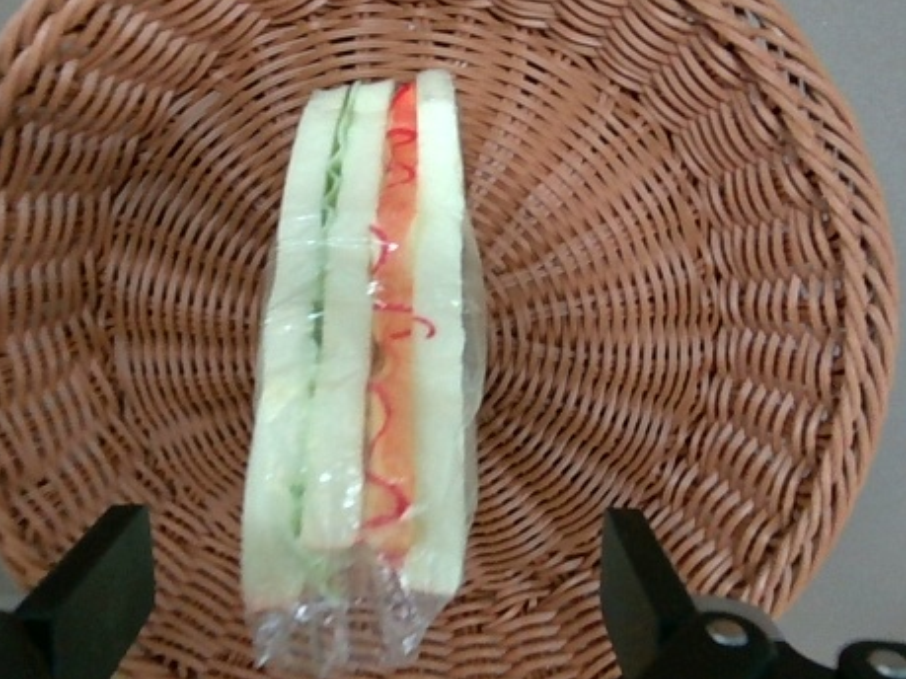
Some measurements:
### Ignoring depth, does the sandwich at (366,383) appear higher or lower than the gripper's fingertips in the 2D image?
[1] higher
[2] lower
[1]

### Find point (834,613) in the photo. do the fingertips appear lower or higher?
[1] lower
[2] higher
[2]

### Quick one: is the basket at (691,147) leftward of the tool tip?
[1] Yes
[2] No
[2]

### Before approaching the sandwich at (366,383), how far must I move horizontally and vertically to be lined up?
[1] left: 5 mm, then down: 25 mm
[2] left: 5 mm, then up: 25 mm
[2]

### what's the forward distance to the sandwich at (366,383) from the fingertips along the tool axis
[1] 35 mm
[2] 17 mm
[2]

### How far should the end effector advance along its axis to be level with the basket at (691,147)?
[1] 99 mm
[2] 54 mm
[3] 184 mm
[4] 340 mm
[1]

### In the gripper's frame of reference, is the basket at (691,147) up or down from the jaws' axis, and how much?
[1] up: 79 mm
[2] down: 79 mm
[1]

